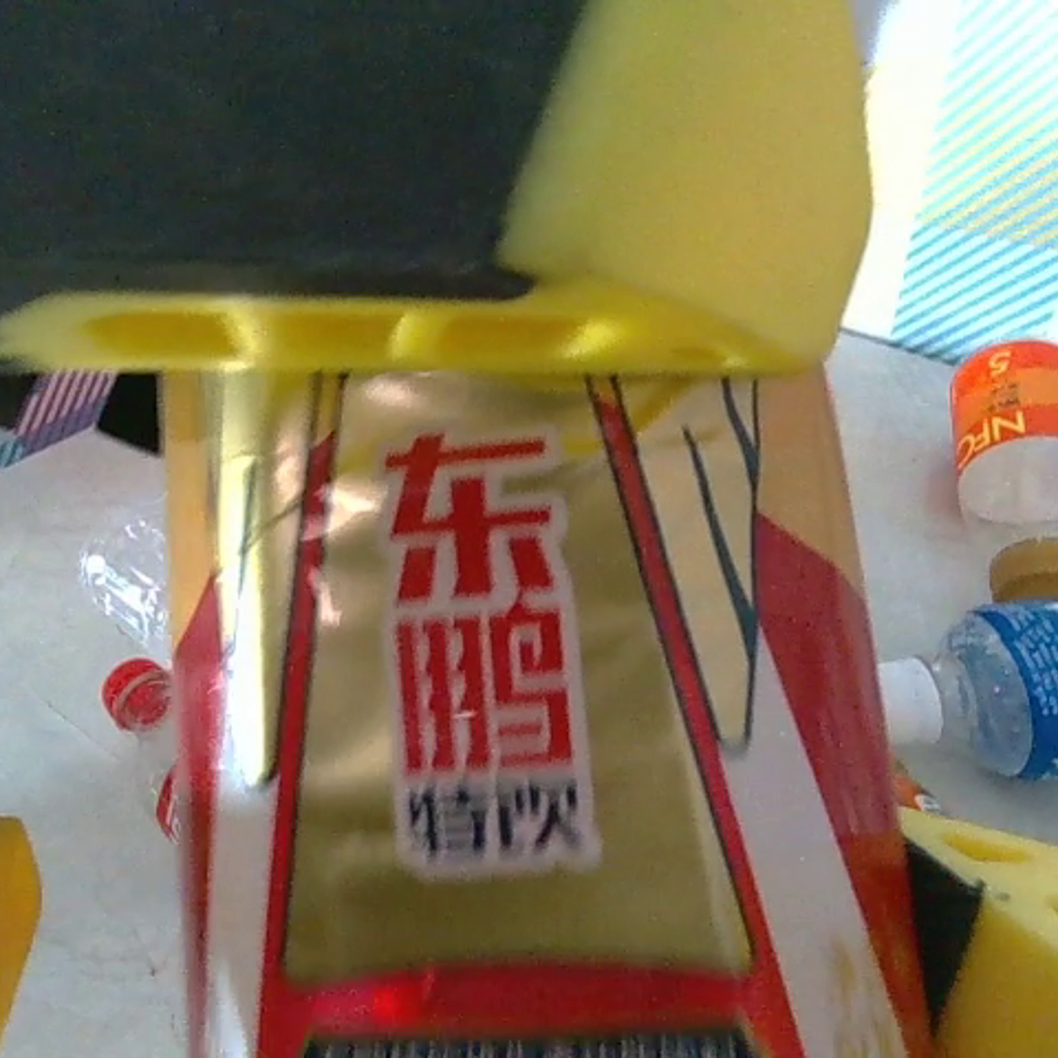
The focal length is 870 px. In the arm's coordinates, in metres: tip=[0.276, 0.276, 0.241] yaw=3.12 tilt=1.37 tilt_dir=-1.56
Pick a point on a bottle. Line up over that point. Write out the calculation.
Bottle: pixel (538, 726)
Where the gripper would land: (431, 858)
Error right in the picture ~ 0.012 m
Error up in the picture ~ -0.008 m (measured in the arm's xy plane; from this camera angle, the point appears above the landing spot)
Picture right, in the arm's axes = (cos(yaw), sin(yaw)) = (cos(3.12), sin(3.12)) = (-1.000, 0.022)
Picture up, in the arm's axes = (-sin(yaw), cos(yaw)) = (-0.022, -1.000)
Move = error right * picture right + error up * picture up = 0.012 * (-1.000, 0.022) + (-0.008) * (-0.022, -1.000) = (-0.012, 0.008) m
Target = tip + move = (0.276, 0.276) + (-0.012, 0.008) = (0.264, 0.284) m
Distance to move = sqrt((-0.012)**2 + 0.008**2) = 0.014 m
Lined up before the move (within 0.02 m)? 0.014 < 0.02, so yes
